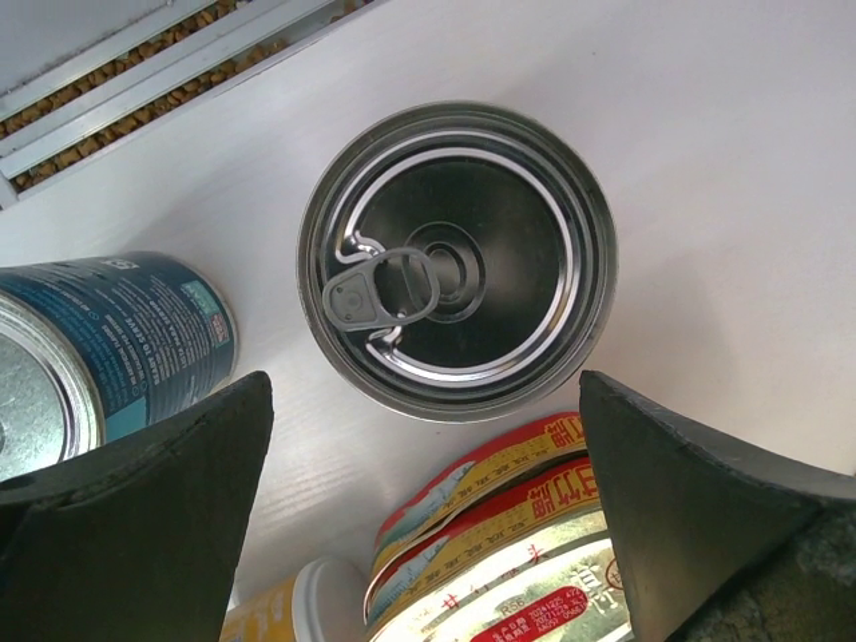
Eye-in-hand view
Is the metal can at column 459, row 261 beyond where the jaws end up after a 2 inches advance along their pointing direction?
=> no
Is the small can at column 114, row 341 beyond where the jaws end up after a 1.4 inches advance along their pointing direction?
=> no
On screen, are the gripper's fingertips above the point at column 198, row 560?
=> yes
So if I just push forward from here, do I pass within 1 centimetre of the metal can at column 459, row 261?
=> no
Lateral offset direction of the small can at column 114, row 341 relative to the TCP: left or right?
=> left
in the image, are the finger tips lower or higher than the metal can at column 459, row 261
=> lower
